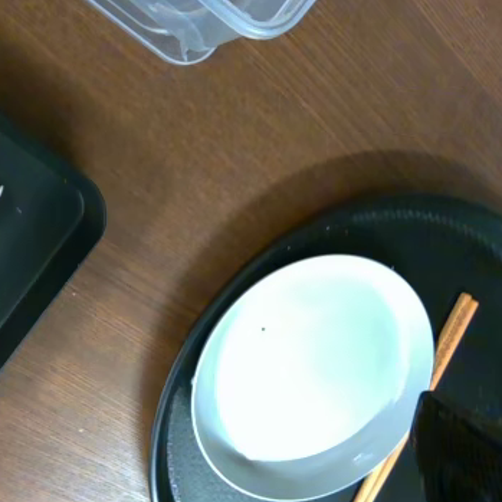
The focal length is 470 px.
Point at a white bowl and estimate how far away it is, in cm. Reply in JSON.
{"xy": [311, 381], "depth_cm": 34.6}
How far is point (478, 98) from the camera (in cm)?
33.5
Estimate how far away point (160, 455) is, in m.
0.324
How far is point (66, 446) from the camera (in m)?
0.313
